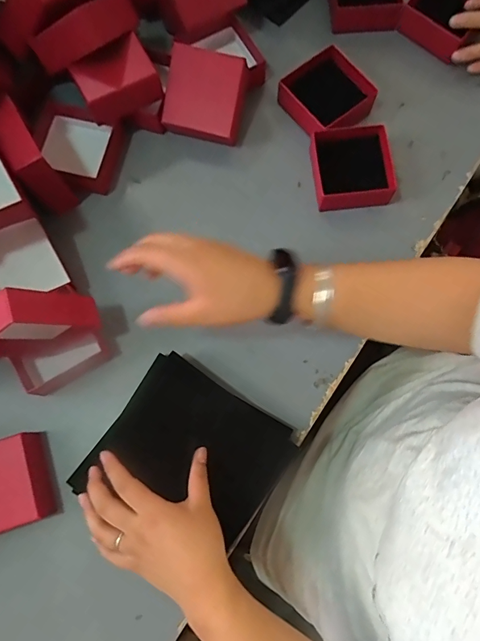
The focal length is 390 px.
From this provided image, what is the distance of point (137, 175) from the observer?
51.7 cm

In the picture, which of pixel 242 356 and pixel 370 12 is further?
pixel 370 12

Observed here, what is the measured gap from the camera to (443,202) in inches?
19.11

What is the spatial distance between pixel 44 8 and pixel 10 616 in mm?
668

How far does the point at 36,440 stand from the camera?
418mm

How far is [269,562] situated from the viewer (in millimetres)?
486

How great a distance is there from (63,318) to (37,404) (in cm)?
13.6

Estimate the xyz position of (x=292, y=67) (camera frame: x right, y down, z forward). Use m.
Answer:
(0.070, -0.324, 0.534)

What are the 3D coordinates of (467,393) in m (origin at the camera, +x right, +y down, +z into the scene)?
(0.244, 0.080, 0.404)

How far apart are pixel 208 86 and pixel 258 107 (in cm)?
8.3

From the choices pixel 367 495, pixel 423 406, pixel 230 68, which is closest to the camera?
pixel 367 495

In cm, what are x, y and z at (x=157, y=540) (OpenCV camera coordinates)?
(-7.1, 19.3, 33.4)

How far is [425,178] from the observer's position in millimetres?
496

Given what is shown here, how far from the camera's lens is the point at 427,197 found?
0.490 metres

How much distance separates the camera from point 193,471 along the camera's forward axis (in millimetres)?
371

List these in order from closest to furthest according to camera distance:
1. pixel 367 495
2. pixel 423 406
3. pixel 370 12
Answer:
pixel 367 495 → pixel 423 406 → pixel 370 12

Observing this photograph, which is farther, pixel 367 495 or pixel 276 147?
pixel 276 147

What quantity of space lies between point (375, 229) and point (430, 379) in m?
0.196

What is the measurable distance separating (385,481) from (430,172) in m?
0.378

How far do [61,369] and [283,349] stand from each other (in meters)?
0.248

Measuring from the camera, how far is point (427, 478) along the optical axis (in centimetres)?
28.4

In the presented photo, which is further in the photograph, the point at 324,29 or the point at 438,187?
the point at 324,29

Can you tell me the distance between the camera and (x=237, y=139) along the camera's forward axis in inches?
20.11
